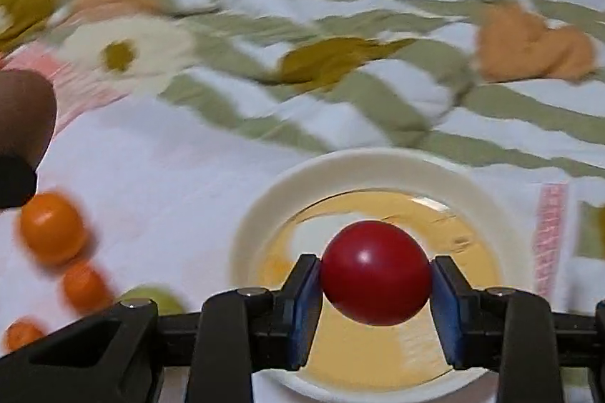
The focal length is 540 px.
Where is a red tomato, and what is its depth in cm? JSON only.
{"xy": [374, 271], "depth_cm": 13.1}
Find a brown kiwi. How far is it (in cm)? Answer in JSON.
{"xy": [8, 113], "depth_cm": 15.8}
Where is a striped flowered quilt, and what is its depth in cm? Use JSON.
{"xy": [187, 6], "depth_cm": 101.8}
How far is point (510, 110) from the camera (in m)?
0.805
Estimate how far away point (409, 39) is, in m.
0.900
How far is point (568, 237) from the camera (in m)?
0.377
